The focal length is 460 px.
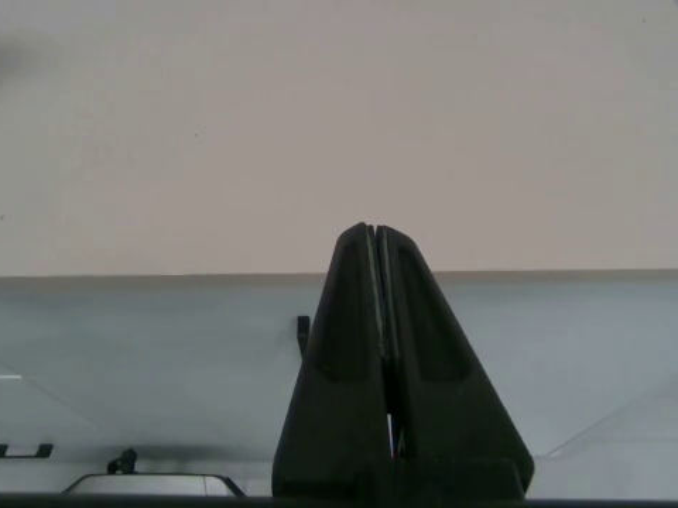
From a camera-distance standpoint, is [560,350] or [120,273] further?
[560,350]

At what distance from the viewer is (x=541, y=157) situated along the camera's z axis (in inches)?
15.91

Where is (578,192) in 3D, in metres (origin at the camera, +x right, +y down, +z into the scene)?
(0.198, -0.051, 0.379)

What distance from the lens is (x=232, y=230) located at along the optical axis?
1.186ft

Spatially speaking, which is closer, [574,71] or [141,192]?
[141,192]

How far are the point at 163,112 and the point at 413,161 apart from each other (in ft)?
0.800

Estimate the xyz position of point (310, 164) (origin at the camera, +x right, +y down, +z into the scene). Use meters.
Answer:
(-0.025, -0.078, 0.402)

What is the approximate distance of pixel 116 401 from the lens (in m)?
0.622

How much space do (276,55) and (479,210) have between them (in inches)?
11.30

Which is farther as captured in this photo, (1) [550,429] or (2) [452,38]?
(1) [550,429]

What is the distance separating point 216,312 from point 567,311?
11.81 inches

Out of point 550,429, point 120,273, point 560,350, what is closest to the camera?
point 120,273

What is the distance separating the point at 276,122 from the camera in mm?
434

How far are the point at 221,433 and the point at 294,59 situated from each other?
1.957 ft

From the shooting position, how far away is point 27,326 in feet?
1.367

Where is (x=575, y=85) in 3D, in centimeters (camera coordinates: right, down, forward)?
(24.0, -17.1, 46.4)

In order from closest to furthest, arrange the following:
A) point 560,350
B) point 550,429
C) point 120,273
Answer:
point 120,273, point 560,350, point 550,429

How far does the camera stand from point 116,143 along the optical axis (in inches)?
16.41

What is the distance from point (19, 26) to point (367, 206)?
494mm

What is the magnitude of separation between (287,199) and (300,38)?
0.245 metres

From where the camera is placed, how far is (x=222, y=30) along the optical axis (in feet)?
1.738

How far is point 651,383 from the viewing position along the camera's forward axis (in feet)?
1.750

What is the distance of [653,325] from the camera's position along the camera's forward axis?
1.338ft
